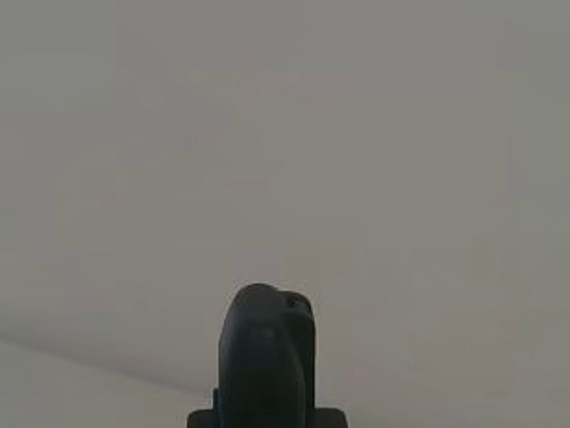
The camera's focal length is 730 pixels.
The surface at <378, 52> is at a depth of fifty-four centimetres.
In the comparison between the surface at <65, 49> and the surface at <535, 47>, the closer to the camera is the surface at <535, 47>.
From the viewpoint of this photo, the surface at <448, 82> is fifty-three centimetres away.
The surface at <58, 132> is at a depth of sixty-six centimetres.
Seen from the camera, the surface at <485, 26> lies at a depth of fifty-two centimetres.
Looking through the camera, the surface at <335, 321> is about sixty-one centimetres away.
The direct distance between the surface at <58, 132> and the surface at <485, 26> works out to thirty-seven centimetres.
